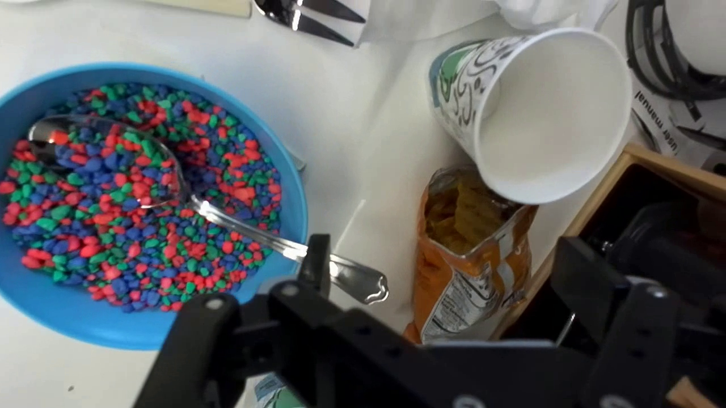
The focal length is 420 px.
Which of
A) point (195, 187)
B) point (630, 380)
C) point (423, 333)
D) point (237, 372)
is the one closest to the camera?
point (630, 380)

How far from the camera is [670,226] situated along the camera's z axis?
34.7cm

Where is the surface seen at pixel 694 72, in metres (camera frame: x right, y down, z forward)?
(0.250, -0.101, 0.317)

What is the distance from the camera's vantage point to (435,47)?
0.306 meters

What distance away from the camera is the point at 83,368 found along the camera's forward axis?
0.354 meters

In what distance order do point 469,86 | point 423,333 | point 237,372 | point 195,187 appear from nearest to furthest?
point 237,372 < point 469,86 < point 195,187 < point 423,333

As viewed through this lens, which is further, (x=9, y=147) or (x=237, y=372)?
(x=9, y=147)

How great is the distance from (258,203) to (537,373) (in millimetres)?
218

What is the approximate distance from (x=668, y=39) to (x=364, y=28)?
22.8cm

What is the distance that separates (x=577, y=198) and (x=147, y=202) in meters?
0.348

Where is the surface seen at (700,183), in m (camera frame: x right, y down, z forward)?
(0.238, -0.016, 0.297)

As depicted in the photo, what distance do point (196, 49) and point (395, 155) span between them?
0.522 ft

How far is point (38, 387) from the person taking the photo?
352 mm

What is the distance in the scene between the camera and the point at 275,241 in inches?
10.18

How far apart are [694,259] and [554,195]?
7.08 inches

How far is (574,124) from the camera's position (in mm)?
242

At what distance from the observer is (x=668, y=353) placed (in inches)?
3.30

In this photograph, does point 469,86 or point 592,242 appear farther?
point 592,242

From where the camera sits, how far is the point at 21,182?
0.763 ft

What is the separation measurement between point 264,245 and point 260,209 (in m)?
0.027

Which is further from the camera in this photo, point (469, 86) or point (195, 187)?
point (195, 187)

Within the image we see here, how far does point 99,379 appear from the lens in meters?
0.363

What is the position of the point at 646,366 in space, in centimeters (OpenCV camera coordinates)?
(5.3, 3.1, 7.9)
